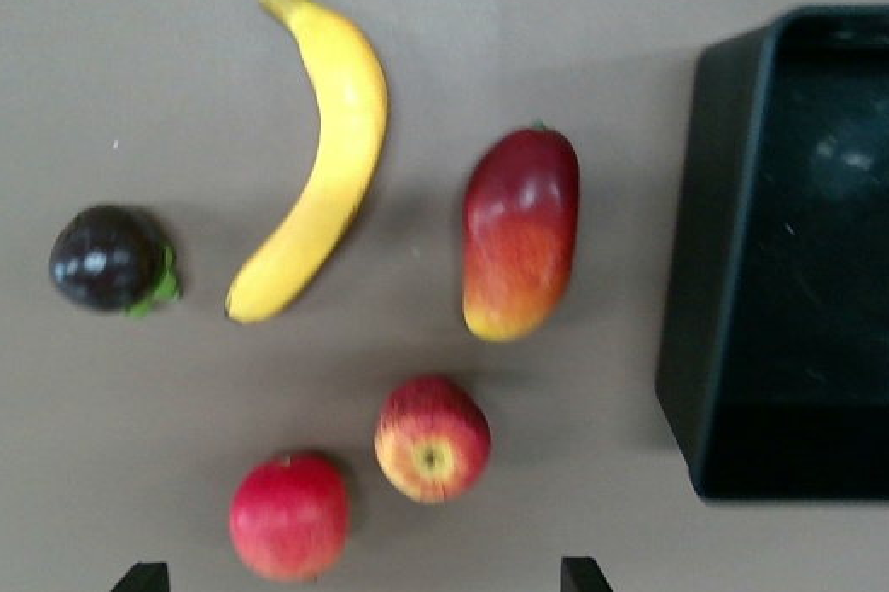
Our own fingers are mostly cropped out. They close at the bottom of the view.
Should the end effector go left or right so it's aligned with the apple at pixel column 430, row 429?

right

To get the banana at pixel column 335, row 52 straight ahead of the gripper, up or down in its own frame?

up

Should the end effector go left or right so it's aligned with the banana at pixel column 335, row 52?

left

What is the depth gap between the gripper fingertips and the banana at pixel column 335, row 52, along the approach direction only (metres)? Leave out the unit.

0.190

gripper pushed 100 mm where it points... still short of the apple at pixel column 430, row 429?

yes

